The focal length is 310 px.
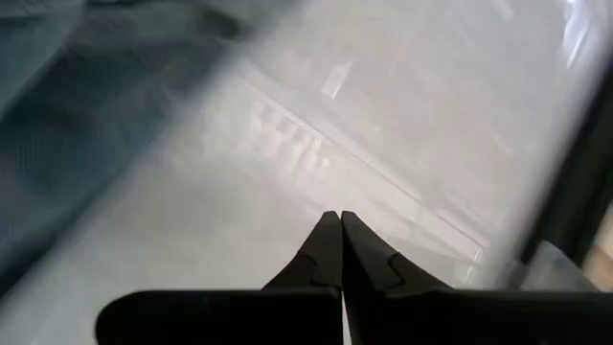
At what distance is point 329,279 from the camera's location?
0.203 feet

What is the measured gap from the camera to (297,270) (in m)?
0.07

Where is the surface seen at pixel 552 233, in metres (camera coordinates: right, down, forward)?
(0.215, 0.052, 0.270)

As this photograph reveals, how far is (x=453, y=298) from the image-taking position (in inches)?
1.46

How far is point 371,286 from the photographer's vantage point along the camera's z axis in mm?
66

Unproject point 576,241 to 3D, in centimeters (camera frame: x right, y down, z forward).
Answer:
(23.9, 6.0, 27.4)

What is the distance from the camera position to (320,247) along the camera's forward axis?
7.6 cm

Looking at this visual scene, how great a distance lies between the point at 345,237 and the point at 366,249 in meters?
0.01

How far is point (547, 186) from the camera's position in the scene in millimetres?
280

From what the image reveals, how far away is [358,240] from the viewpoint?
82 mm

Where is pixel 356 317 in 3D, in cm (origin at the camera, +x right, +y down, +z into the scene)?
(1.3, 3.8, 8.1)

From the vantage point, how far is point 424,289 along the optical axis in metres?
0.06

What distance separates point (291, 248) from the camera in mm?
186

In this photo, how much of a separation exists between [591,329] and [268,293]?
0.121 feet

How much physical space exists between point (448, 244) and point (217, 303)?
0.785 feet
